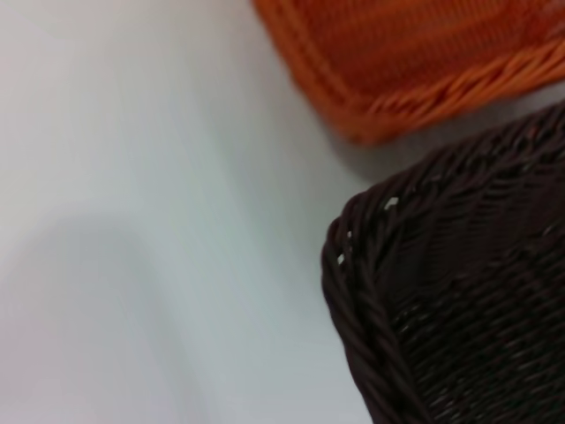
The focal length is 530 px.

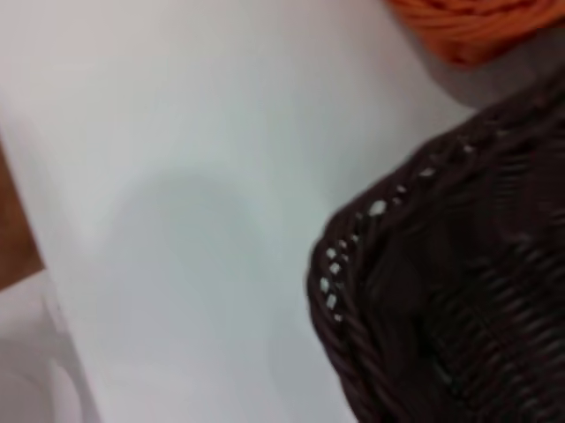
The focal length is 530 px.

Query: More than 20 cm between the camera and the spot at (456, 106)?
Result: Yes.
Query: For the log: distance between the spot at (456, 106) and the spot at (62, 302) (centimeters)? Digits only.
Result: 22.6
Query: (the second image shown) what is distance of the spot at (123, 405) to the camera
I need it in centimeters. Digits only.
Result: 26.6
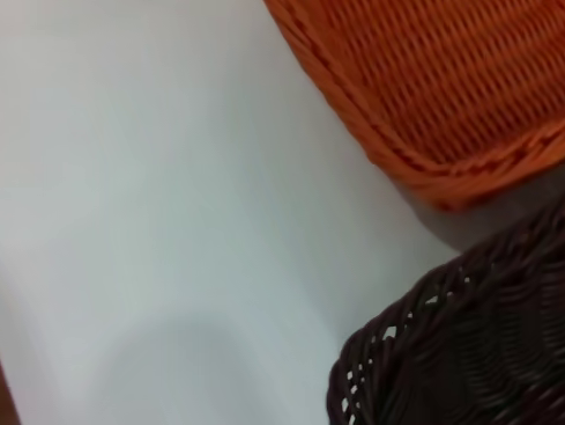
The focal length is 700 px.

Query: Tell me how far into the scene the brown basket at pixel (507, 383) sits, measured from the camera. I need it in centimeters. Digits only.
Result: 29.9
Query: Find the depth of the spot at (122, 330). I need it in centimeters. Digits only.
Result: 35.7
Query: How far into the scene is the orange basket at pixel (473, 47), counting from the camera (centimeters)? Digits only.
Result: 40.0
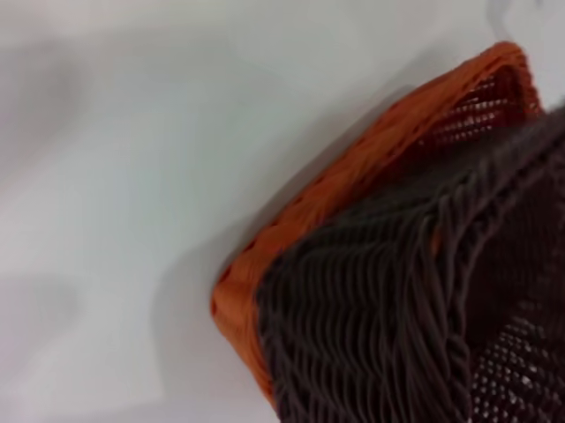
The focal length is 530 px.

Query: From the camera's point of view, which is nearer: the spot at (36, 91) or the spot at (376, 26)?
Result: spot at (36, 91)
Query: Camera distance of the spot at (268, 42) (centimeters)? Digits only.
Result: 34.0
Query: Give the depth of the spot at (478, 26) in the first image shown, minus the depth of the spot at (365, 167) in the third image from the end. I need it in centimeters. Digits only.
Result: 5.1
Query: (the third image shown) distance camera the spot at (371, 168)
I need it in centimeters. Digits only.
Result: 38.1
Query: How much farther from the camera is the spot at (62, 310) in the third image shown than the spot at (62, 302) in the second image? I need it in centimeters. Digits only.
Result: 8.6
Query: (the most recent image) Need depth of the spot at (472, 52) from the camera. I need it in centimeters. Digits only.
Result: 49.2
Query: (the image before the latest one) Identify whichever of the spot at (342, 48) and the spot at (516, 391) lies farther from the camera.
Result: spot at (342, 48)
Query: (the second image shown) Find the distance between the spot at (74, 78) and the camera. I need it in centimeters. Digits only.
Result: 30.3
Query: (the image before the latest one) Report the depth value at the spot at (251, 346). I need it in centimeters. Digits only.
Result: 34.6
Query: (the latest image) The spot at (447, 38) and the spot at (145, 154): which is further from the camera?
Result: spot at (447, 38)
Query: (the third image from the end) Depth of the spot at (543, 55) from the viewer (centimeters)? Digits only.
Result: 27.2
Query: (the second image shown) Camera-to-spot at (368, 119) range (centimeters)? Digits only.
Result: 27.9
